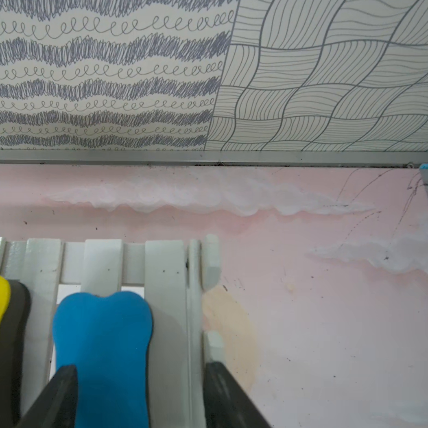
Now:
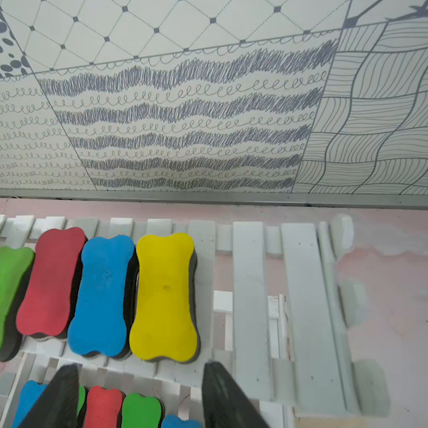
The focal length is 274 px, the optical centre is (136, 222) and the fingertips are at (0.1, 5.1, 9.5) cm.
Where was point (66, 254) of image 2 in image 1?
out of view
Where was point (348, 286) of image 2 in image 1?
[207, 334]
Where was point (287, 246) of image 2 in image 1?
[150, 275]
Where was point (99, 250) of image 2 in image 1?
out of view
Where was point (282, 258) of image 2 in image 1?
[144, 289]
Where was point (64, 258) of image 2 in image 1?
out of view
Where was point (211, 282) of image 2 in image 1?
[49, 337]
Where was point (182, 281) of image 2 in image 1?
out of view
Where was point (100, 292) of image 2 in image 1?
out of view
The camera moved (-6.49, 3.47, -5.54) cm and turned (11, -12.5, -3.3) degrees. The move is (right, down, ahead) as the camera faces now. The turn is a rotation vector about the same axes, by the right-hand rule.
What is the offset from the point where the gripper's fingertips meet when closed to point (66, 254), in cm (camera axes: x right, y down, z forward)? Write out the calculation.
Same point in image 1: out of view, so can't triangulate
Depth: about 19.1 cm
Right of the camera = (x - centre x) * depth / focal length = (66 - 136) * 19.1 / 274 = -4.9 cm
Down from the camera = (y - centre y) * depth / focal length = (254 - 222) * 19.1 / 274 = 2.2 cm
Offset = (right, down, depth) - fingertips = (-4.9, 2.2, 19.1) - (0.1, 5.1, 9.5) = (-5.0, -2.9, 9.6) cm
Would the fingertips close on that exact spot? no
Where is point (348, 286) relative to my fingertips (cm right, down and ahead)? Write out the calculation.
Same point in image 1: (207, 334)
Lens distortion: small
Without the rotation = (207, 334) rotated by (-11, 12.5, 3.3) degrees = (279, 423)
Shift in y = 423 - 286 = 137 px
Pixels from centre = 423 - 222 = 201 px
Depth = (focal length * move down - pixels from centre * move ahead) / shift = (274 * 3.47 - 201 * (-5.54)) / 137 = (950.78 - (-1113.54)) / 137 = 2064.32 / 137 = 15.1 cm
Right of the camera: about 11.7 cm
Down from the camera: about 3.3 cm
Offset = (right, down, depth) - fingertips = (11.7, 3.3, 15.1) - (0.1, 5.1, 9.5) = (11.6, -1.8, 5.6) cm
Would the fingertips close on that exact spot? no
